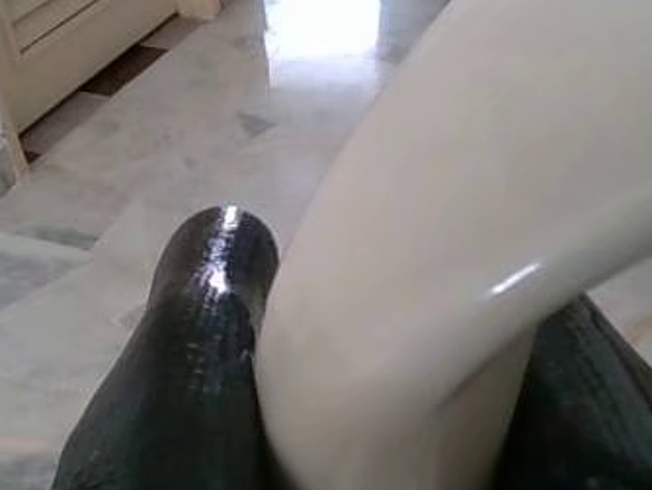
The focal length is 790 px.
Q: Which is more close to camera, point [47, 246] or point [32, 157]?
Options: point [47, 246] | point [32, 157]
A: point [47, 246]
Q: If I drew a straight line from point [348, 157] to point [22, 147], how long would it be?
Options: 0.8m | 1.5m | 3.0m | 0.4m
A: 1.5m
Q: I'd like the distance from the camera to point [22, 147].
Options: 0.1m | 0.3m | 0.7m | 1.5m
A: 1.5m
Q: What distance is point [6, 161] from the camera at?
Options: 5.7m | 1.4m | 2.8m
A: 1.4m
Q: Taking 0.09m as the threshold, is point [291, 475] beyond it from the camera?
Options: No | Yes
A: No
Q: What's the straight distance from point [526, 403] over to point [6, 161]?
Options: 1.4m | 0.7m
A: 1.4m
